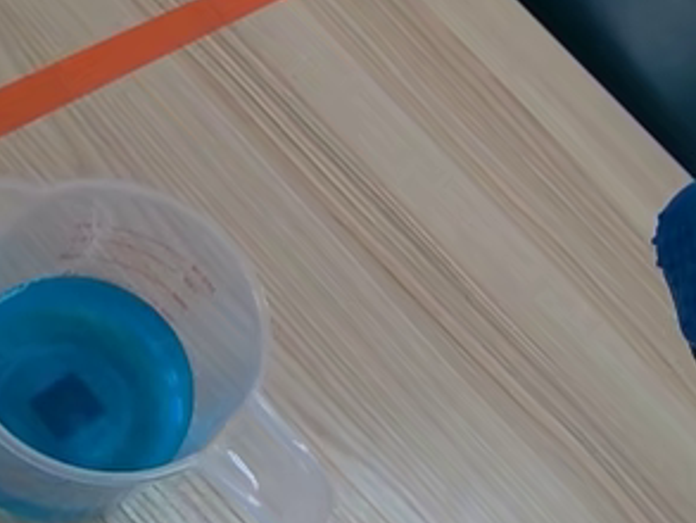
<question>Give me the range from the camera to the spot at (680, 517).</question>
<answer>about 44.5 centimetres</answer>
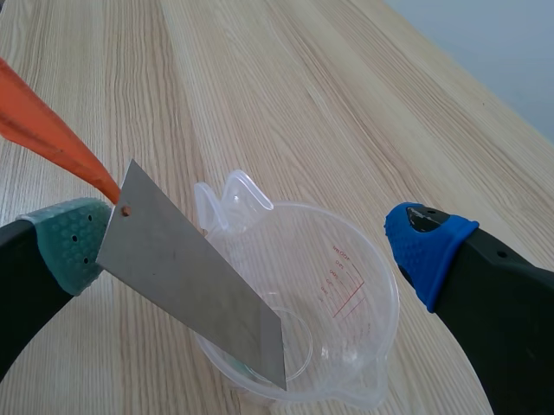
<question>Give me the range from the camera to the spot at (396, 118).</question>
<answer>about 38.3 centimetres</answer>
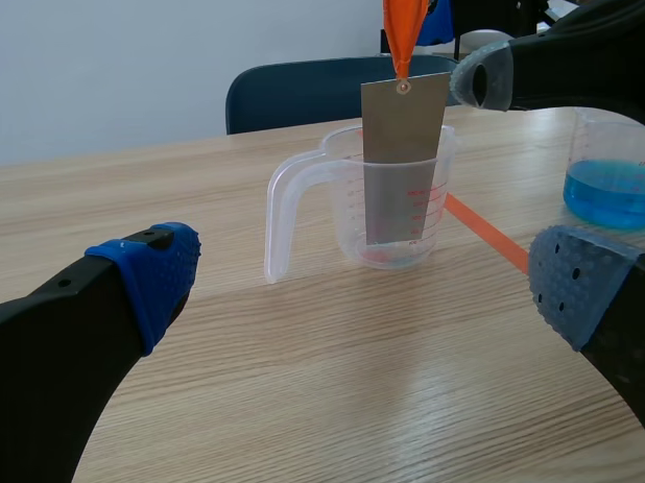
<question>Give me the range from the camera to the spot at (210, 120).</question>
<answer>about 127.1 centimetres</answer>
